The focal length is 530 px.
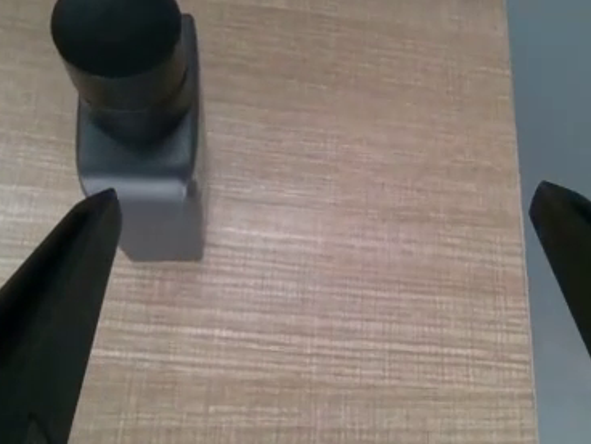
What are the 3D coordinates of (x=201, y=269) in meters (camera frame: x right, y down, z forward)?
(-0.043, 0.022, 0.238)

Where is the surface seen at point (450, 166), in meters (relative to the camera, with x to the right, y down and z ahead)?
(0.081, -0.029, 0.273)

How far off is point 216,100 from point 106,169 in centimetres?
13.3

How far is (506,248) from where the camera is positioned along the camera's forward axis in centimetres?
26.5

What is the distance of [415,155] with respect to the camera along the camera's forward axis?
0.27m

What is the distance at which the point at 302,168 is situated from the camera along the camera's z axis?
259 millimetres

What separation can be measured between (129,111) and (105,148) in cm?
1.8

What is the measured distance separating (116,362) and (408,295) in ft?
0.45

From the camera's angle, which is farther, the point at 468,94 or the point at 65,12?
the point at 468,94

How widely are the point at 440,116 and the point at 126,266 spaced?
17.9 centimetres

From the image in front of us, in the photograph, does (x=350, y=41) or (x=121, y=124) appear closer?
(x=121, y=124)

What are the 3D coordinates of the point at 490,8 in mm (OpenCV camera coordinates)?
(114, -125, 307)

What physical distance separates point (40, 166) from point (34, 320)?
0.604 ft

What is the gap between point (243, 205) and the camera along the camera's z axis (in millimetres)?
249

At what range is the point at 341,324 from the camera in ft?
0.79

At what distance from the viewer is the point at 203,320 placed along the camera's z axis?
0.763 feet

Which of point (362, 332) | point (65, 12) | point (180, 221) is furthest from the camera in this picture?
point (362, 332)

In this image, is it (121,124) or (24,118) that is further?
(24,118)

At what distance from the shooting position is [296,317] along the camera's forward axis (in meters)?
0.24

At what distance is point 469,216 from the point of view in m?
0.27

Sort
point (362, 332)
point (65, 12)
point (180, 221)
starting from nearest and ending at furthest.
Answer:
point (65, 12) < point (180, 221) < point (362, 332)

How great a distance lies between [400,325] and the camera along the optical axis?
24.5 cm

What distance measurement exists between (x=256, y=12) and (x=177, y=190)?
6.83 inches
